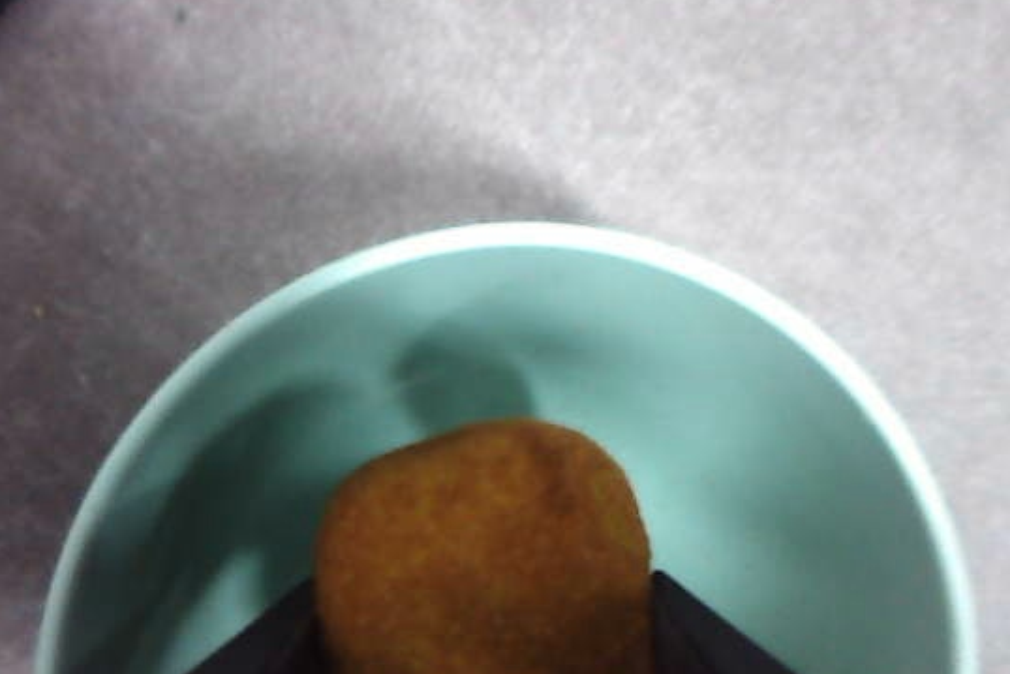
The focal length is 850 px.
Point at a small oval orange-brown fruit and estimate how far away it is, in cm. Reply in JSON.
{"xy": [485, 552], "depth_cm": 11.0}
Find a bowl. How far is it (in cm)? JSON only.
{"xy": [789, 498], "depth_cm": 13.6}
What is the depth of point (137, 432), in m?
0.10
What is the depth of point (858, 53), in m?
0.18
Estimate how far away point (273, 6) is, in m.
0.16
